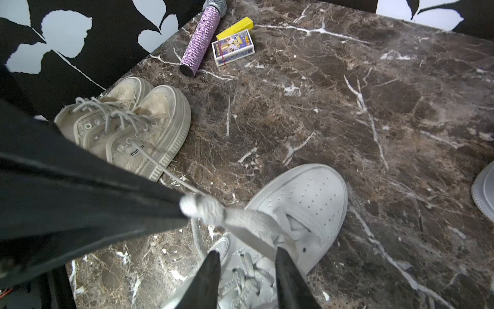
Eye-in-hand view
> Which way is the box at (234, 47) from the fingertips, left or right, and how far?
Looks like 2.6cm left.
> What's the approach-axis offset to the box at (234, 47) from the fingertips?
37.5cm or so.
> In the direction the fingers point, how far is the shoe at (304, 198) ahead of the jaws?
Approximately 8.2cm.
> Does the shoe at (304, 198) appear on the left or right relative to the tool tip?
Hmm, right.
